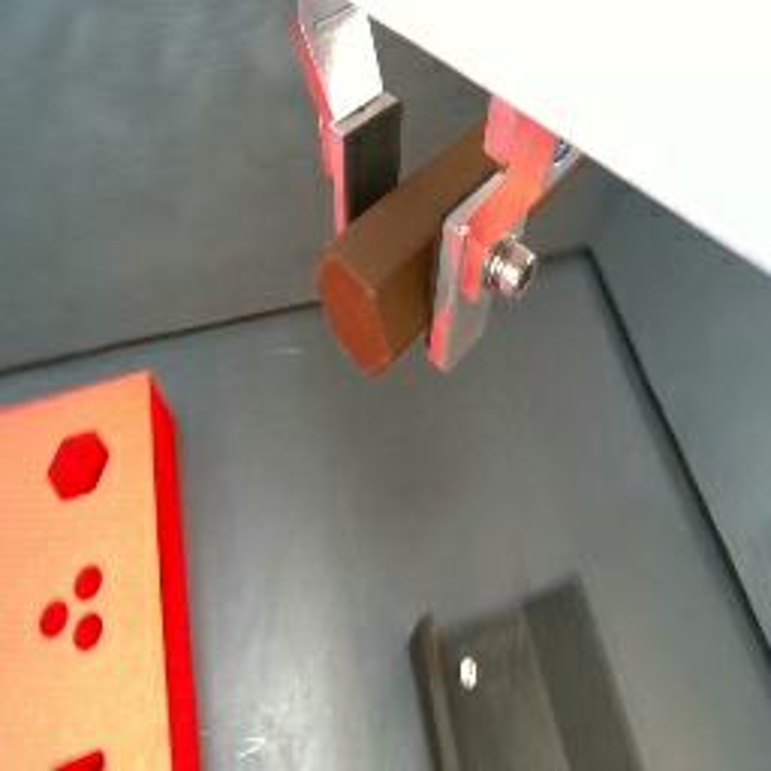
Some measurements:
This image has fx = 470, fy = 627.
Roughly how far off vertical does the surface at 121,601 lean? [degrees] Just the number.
90

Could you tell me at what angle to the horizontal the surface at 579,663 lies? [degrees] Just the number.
52

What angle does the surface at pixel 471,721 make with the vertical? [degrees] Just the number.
89

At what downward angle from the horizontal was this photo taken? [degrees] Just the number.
60

